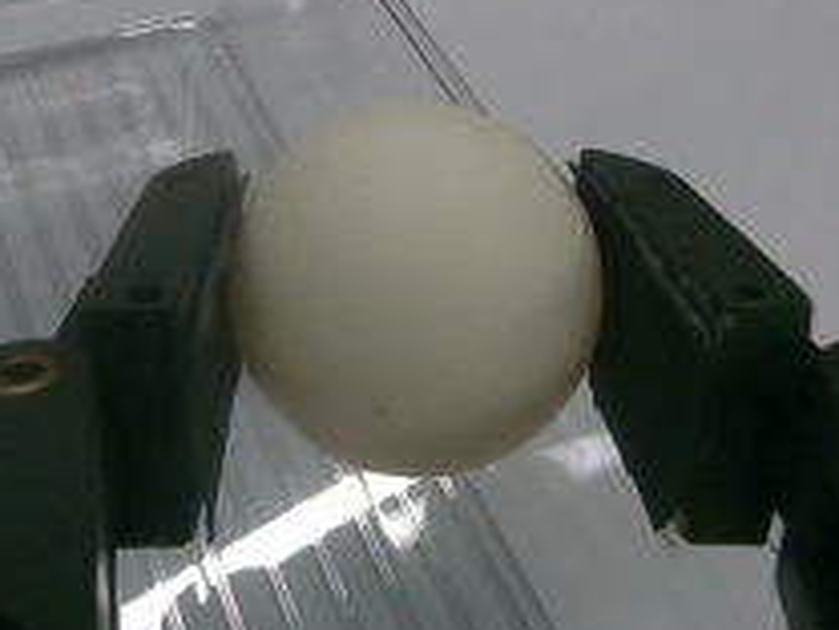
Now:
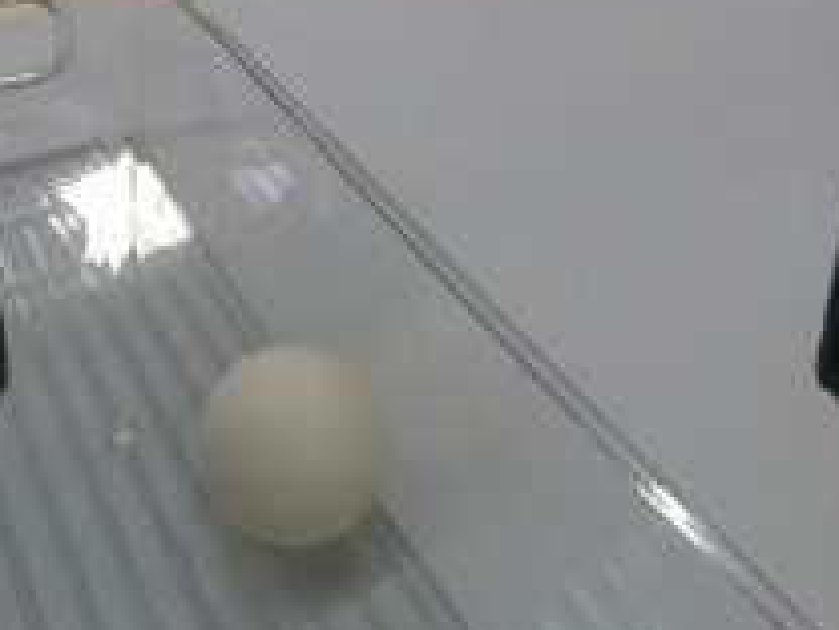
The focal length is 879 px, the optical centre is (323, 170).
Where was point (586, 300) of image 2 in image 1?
hidden
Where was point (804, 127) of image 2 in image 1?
out of view
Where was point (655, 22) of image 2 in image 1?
out of view
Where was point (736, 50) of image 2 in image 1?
out of view
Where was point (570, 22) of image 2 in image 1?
out of view
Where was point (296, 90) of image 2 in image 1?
out of view
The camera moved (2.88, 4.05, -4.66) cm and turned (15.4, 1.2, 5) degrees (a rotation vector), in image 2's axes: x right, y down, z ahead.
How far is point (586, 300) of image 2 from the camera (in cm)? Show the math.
Same point in image 1: hidden, so can't triangulate
Depth ≈ 26.7 cm
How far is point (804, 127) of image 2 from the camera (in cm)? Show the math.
Same point in image 1: out of view, so can't triangulate
Depth ≈ 36.7 cm
